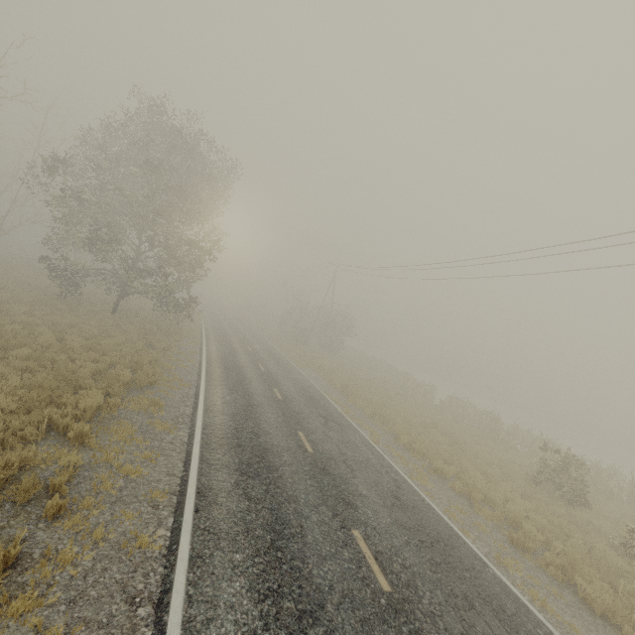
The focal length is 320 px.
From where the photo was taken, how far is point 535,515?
37.1 feet

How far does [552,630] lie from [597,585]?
3676 millimetres

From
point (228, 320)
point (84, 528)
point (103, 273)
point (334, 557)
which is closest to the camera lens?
point (84, 528)

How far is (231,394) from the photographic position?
1377cm

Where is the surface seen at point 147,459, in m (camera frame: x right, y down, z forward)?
(-4.17, 3.49, 7.78)

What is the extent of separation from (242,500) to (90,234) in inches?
715

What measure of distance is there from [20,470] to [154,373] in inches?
278

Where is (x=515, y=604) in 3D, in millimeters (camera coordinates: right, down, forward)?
(4152, 6025, 6660)

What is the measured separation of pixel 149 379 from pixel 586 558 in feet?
50.4

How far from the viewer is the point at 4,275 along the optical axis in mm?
23375

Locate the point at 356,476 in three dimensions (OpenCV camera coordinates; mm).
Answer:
(1216, 4941, 9852)

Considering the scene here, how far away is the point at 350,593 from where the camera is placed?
5.48 meters

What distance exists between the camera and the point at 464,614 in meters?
5.85

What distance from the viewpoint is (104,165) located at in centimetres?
1844

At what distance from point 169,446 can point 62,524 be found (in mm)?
3300

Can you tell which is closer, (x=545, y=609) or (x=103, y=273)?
(x=545, y=609)

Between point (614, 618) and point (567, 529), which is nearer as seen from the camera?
point (614, 618)

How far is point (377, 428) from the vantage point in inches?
656

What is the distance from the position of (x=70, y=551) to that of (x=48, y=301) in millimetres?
19248

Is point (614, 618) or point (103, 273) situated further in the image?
point (103, 273)

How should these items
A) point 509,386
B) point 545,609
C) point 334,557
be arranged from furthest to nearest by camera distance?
point 509,386 → point 545,609 → point 334,557

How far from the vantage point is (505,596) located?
6.79 metres
